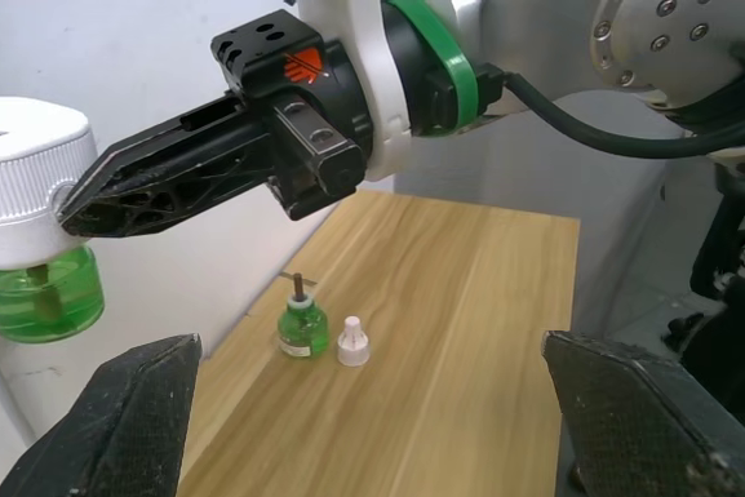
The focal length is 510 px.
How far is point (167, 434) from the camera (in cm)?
8.2
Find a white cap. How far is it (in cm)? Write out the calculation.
Position in the image: (353, 341)
Edges: (353, 316), (353, 367)
Apparent size = 367 - 316 = 51 px
True size ~ 4.6 cm
Distance = focal length * true size / apparent size = 510 * 4.6 / 51 = 46.0 cm
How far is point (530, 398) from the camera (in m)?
0.402
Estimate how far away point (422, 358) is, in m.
0.445
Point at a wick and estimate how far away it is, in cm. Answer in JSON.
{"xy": [302, 325], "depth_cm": 44.0}
